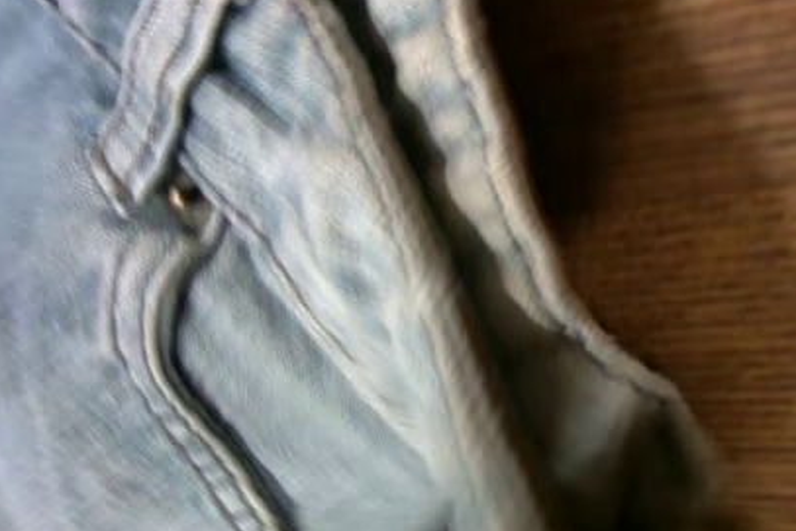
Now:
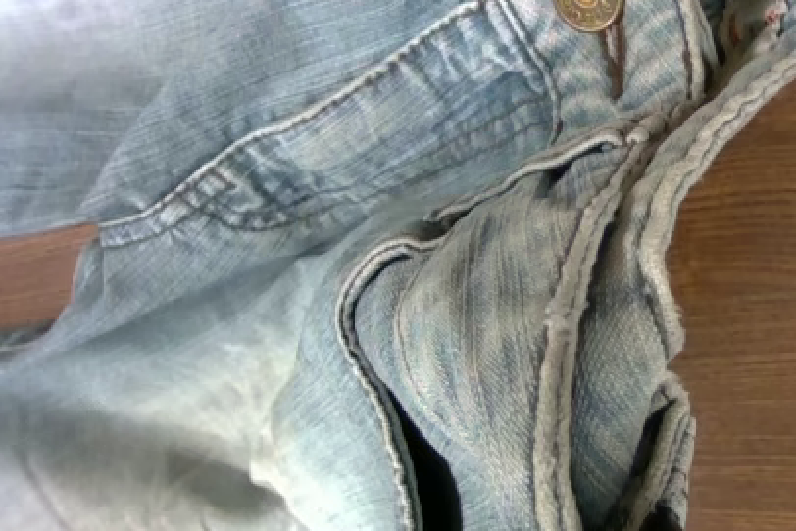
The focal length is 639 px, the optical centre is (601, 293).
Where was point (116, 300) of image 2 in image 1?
out of view
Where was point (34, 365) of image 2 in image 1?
out of view
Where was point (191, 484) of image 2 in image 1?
out of view
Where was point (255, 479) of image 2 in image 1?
out of view
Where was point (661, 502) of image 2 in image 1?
on the gripper
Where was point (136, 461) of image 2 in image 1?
out of view
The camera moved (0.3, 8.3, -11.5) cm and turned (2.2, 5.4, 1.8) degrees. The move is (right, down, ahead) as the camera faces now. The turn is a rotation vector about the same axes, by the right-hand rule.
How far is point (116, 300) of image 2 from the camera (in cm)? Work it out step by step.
Match in image 1: out of view, so can't triangulate
Depth by eye: about 28.0 cm
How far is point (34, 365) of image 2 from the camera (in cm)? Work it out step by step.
Match in image 1: out of view, so can't triangulate
Depth by eye: about 30.1 cm
